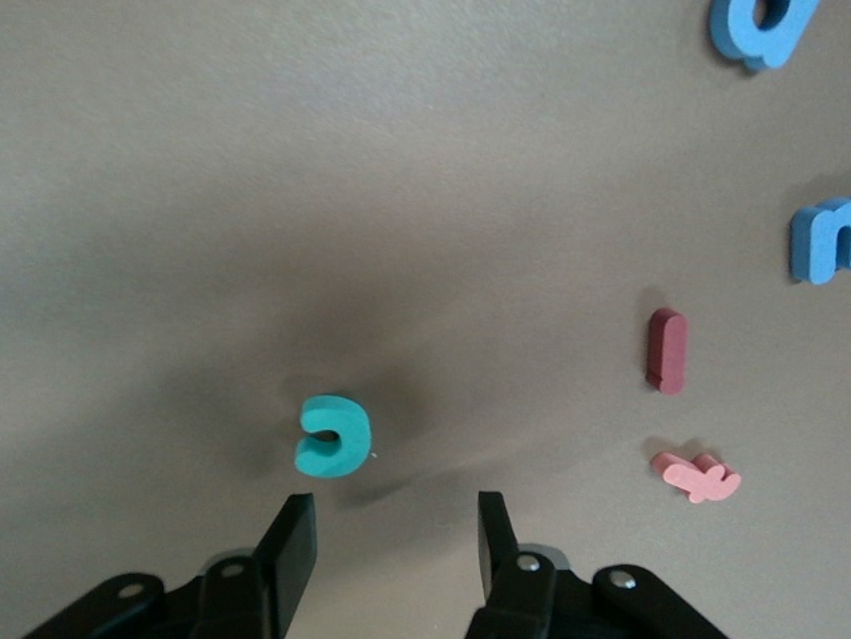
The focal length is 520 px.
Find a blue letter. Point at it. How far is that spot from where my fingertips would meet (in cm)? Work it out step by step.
Where the fingertips would meet: at (397, 520), depth ≈ 16.4 cm
Blue letter: at (763, 45), depth ≈ 13.4 cm
Ahead = object depth - fingertip depth = 13.4 - 16.4 = -3.0 cm
Right of the fingertips ≈ 9.8 cm
Down from the fingertips ≈ -13.5 cm
Total distance = √(ahead² + right² + down²) = √((-3.0)² + 9.8² + (-13.5)²) = 16.9 cm
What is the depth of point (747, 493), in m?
0.20
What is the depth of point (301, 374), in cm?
15.2
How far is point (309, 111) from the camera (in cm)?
12.7
